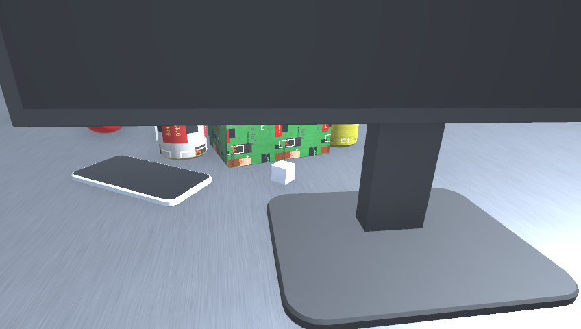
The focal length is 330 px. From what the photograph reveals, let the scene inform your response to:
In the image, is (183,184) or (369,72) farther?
(183,184)

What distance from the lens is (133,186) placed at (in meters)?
0.358

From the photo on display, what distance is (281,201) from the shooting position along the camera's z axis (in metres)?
0.335

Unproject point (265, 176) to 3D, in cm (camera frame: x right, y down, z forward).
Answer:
(-3.2, 1.5, 41.4)

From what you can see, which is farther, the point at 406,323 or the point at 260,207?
the point at 260,207

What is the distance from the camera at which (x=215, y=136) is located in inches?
18.72

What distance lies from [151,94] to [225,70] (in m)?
0.050

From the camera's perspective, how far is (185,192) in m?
0.350

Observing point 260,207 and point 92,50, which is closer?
point 92,50

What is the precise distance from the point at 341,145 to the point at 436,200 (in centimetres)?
20.0

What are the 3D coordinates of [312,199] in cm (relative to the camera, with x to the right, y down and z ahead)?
(2.3, 3.7, 34.0)

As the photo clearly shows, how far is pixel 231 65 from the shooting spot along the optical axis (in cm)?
20.9

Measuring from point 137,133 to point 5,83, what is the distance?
37.6cm

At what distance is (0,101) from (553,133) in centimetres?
119.3

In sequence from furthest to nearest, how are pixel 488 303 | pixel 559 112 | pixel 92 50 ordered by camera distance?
pixel 559 112
pixel 488 303
pixel 92 50

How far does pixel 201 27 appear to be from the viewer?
198mm

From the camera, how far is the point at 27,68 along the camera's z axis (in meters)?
0.192

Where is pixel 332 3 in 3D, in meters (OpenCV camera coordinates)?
(0.026, -0.101, 0.204)

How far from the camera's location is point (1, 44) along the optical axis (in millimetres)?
186

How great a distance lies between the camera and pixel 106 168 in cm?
39.9

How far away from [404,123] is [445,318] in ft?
0.446

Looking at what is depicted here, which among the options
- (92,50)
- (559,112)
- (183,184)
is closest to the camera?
(92,50)

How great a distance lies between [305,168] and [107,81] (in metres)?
0.280
